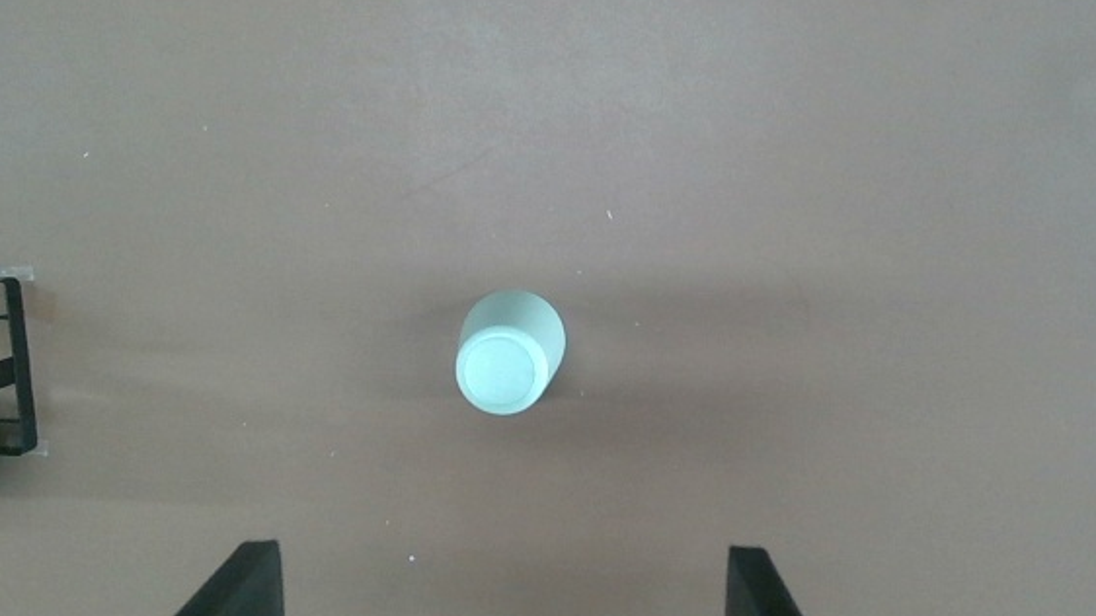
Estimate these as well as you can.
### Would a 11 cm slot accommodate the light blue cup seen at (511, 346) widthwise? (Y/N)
Y.

